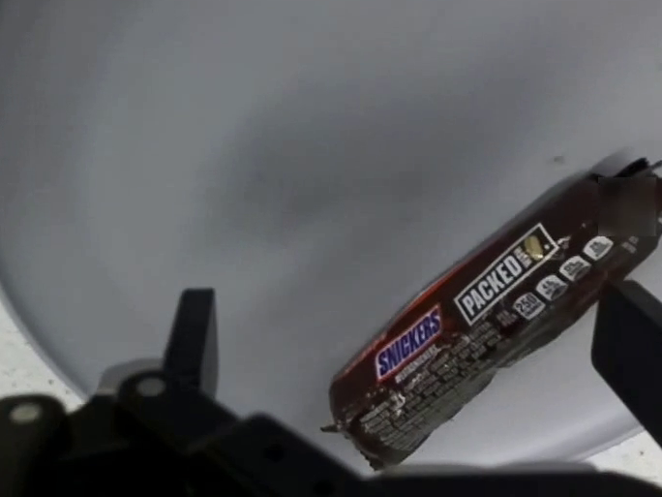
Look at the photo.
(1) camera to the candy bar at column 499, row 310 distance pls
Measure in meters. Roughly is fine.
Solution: 0.22 meters.
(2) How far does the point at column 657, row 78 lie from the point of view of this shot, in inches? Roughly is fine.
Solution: 8 inches.
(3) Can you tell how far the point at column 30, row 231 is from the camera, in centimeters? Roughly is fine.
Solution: 21 centimeters.
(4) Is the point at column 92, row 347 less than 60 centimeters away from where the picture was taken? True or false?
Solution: True.
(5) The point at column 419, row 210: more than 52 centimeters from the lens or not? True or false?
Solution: False.
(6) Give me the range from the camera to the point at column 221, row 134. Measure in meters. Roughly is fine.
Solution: 0.21 meters.
